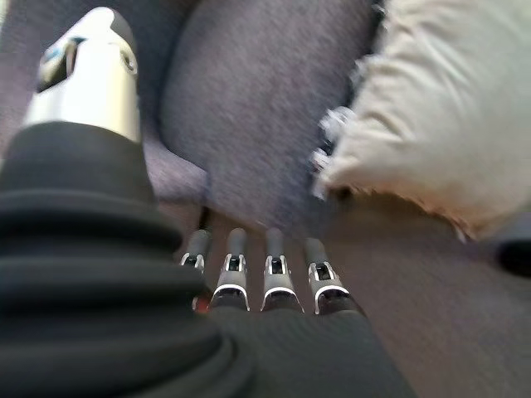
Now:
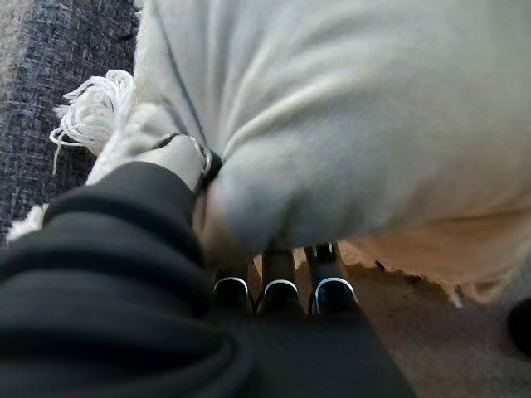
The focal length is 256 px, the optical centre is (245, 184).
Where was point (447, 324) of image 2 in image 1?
[435, 255]
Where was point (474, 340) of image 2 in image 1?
[447, 266]
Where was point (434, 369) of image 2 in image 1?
[417, 276]
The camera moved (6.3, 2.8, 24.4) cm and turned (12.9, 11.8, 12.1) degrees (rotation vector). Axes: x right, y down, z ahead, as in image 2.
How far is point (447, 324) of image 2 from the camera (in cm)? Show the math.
In image 1: (435, 255)
Lens distortion: too large to triangulate
Depth by eye ≈ 30.5 cm
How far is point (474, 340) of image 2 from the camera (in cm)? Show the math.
In image 1: (447, 266)
Lens distortion: too large to triangulate
Depth by eye ≈ 28.9 cm
